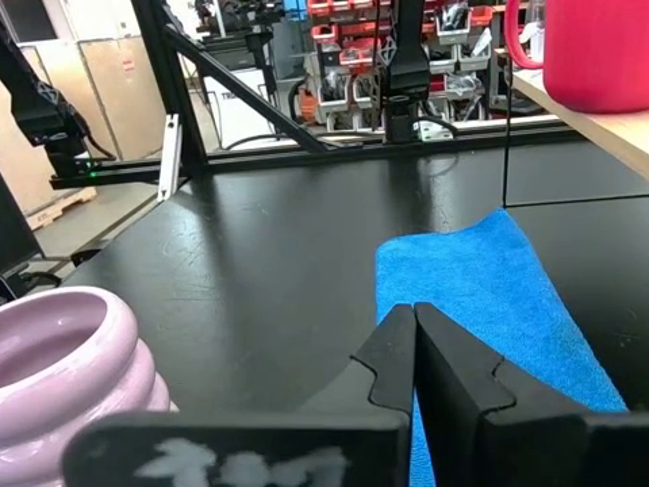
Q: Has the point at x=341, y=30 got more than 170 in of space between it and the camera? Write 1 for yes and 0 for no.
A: 0
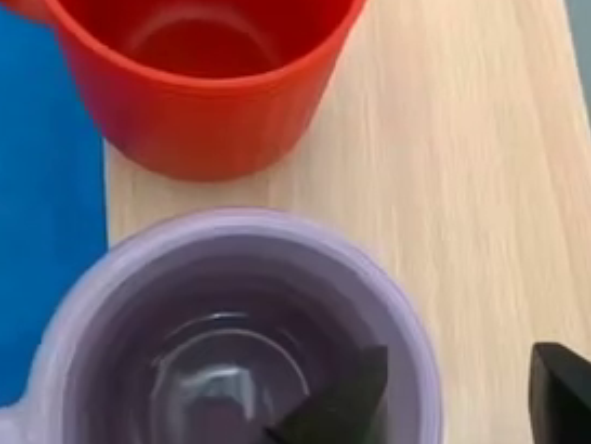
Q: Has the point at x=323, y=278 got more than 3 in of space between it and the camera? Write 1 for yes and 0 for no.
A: 1
